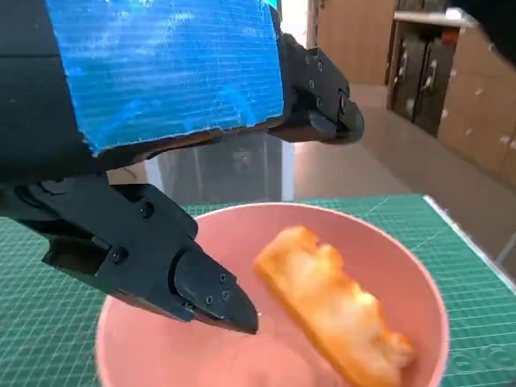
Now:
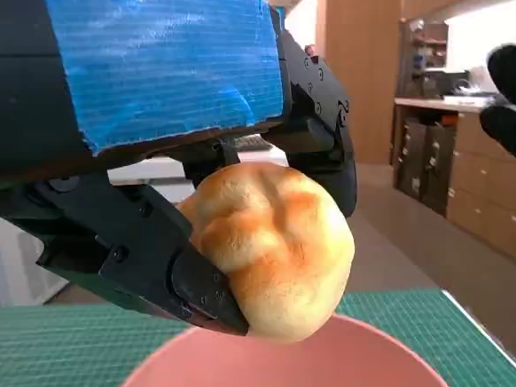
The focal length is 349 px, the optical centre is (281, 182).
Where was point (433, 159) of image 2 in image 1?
[429, 79]
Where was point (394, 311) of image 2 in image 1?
[378, 212]
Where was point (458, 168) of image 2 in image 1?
[454, 88]
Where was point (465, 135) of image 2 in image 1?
[464, 53]
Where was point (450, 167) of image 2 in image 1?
[446, 87]
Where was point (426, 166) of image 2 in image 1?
[422, 86]
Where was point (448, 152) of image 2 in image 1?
[445, 71]
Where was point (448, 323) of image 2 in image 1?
[425, 222]
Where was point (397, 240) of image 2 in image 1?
[388, 161]
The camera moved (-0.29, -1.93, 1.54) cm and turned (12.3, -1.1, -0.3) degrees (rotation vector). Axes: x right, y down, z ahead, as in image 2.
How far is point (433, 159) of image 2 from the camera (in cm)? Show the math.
Same point in image 1: (429, 79)
Lens distortion: small
Without the rotation = (429, 79) rotated by (-12.3, 1.1, 0.3) degrees = (431, 157)
Shift in x = 431 − 433 = -2 px, too small to triangulate
Depth by eye ≈ 272.7 cm
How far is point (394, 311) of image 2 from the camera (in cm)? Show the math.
Same point in image 1: (378, 212)
Lens distortion: small
Without the rotation = (378, 212) rotated by (-12.3, 1.1, 0.3) degrees = (389, 291)
Shift in y = 291 − 311 = -20 px
Pixels from centre = 291 − 182 = 109 px
Depth = (focal length × move down − pixels from centre × move ahead) / shift = (349 × (-1.93) − 109 × 1.54) / (-20) = (-673.57 − 167.86) / (-20) = -841.43 / (-20) = 42.1 cm
